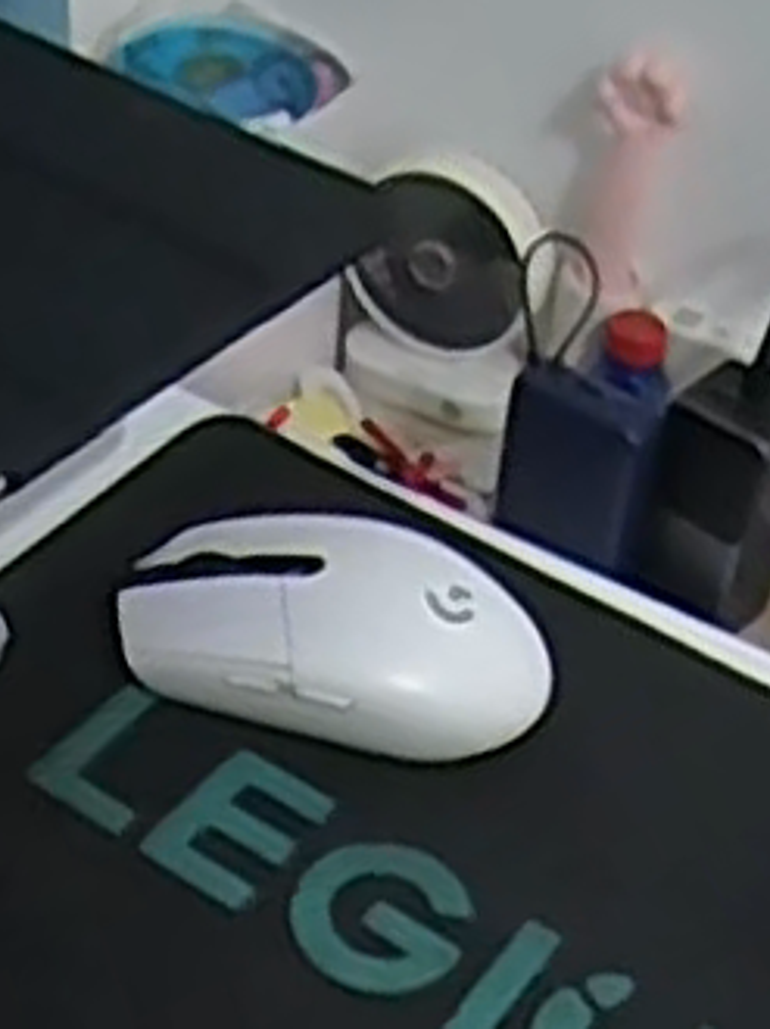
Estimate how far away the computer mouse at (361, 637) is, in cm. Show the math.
Endpoints: (117, 594), (548, 709)
Real size: about 11.6 cm
Size in the image = sqrt((548 - 117)^2 + (709 - 594)^2) = 446 px
Focal length: about 1900 px
Distance from the camera = focal length * real size / size in the image = 1900 * 11.6 / 446 = 49.4 cm
